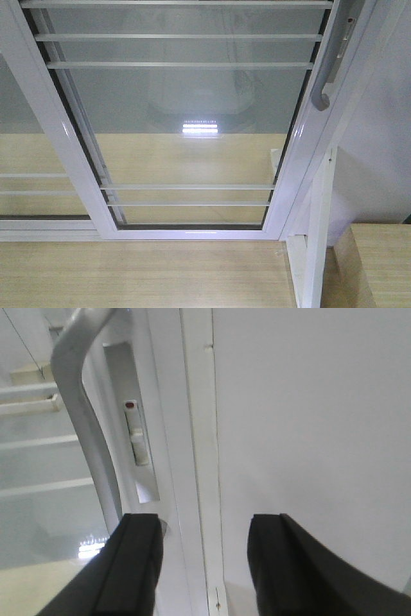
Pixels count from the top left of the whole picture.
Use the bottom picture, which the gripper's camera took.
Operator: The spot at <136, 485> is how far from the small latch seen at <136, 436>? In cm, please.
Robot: approx. 6.9 centimeters
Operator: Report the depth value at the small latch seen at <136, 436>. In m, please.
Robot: approx. 0.347 meters
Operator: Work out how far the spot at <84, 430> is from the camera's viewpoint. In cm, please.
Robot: approx. 28.6 centimeters
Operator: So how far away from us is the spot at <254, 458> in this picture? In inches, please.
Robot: approx. 16.0 inches
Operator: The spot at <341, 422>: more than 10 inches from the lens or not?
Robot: yes
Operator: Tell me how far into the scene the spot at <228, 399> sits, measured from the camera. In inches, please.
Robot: approx. 13.9 inches
